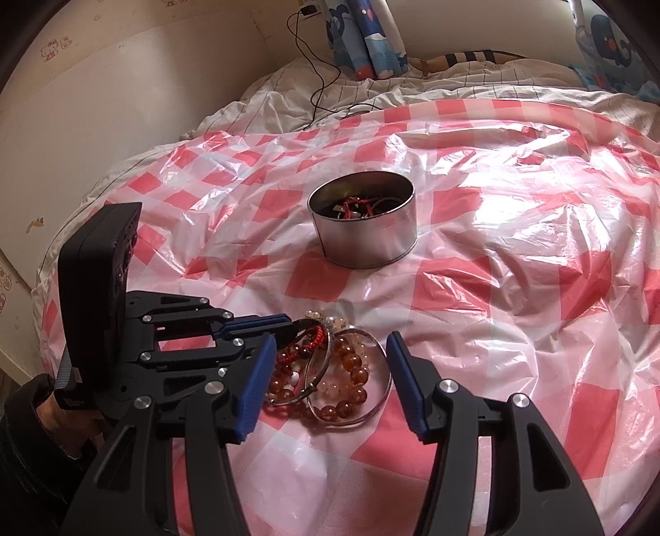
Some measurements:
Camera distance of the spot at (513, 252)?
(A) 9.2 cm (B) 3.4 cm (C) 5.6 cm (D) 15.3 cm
D
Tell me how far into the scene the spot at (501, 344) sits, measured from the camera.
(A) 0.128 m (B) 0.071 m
A
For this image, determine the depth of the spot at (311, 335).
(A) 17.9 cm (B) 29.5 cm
A
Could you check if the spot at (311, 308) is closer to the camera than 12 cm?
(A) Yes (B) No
B
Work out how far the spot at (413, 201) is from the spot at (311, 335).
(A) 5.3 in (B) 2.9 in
A
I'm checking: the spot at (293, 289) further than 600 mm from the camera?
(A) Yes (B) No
B
